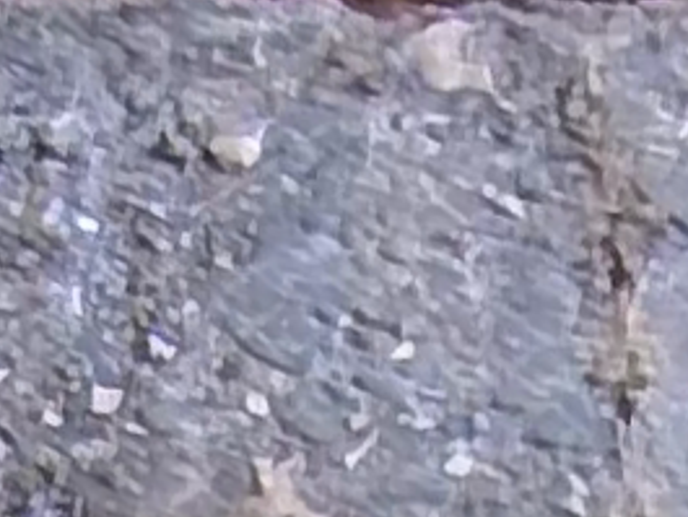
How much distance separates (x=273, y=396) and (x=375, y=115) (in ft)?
0.536

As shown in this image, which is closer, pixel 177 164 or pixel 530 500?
pixel 530 500

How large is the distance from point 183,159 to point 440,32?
14.6cm

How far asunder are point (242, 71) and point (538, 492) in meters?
0.269

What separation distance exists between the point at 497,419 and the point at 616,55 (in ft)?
0.728

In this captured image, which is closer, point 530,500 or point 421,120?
point 530,500

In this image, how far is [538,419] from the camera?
0.666 meters

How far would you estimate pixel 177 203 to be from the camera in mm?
740

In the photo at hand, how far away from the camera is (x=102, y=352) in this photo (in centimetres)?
68.8

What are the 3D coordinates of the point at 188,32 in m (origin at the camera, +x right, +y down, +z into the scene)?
(-0.080, -0.116, 0.805)

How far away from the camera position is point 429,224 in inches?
28.73

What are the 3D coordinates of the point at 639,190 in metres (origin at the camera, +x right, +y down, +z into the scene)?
(0.135, -0.031, 0.744)

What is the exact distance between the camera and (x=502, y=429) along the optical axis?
66.3 centimetres

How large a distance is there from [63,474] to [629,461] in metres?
0.231

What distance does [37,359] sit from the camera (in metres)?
0.682

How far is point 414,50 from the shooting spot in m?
0.798

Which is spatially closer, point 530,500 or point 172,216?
point 530,500

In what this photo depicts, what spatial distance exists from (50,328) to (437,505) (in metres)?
0.188

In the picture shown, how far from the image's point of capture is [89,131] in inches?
30.23

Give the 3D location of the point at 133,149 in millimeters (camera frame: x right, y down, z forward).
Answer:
(-102, -53, 760)

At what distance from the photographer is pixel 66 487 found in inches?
25.31
